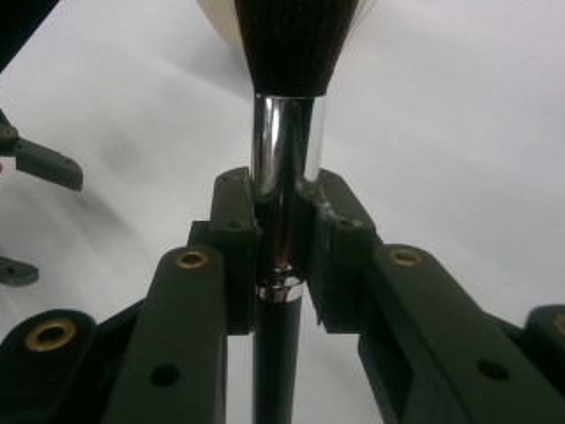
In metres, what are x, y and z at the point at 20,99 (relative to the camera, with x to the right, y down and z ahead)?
(-0.254, -0.109, 0.349)

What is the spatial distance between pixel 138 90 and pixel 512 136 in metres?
0.254

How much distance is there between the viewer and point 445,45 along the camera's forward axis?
0.719ft

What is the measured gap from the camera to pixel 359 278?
81 mm

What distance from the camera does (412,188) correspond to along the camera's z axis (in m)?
0.196

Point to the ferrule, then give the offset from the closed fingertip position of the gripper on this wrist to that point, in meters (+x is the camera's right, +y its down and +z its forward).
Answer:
(286, 133), offset (0.002, -0.024, -0.028)

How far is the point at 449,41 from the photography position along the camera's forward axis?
220 mm

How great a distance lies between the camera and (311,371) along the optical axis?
17.9 cm

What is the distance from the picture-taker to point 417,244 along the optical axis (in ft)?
0.608

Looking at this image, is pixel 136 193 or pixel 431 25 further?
pixel 136 193

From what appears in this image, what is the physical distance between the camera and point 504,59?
0.205 metres

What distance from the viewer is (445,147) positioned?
7.80 inches

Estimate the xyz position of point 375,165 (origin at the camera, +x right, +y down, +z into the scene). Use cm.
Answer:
(4.8, -2.5, 20.7)

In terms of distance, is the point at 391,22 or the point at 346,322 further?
the point at 391,22

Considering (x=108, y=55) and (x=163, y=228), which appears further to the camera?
(x=108, y=55)

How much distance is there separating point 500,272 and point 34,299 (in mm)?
279

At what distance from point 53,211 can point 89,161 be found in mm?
46

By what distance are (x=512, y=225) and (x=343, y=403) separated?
0.107 meters
